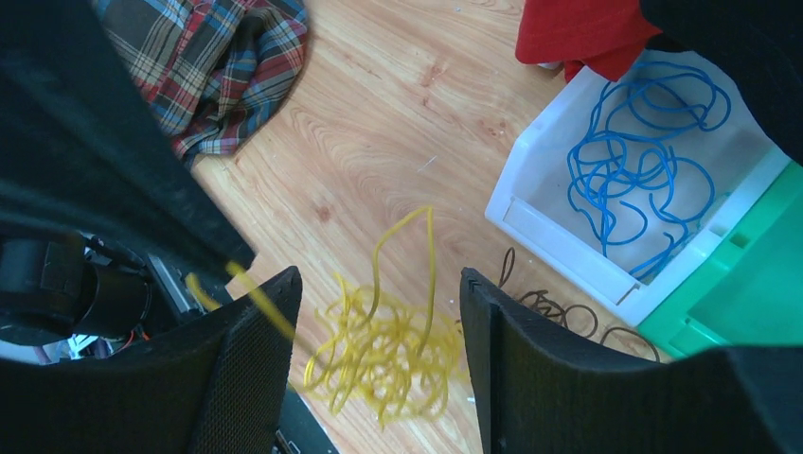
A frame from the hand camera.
Suppose two grippers wait at opposite side edges of the image. Which one, left or right, has the shorter reach to the red cloth @ (592, 33)? -> Right.
If the centre marker had to be moved to sit on the white bin @ (740, 156), should the marker go left or right? -> Right.
Suppose the black cloth @ (742, 33) moved straight down the image without any sideways drift. Would it end up in the left half of the frame? -> No.
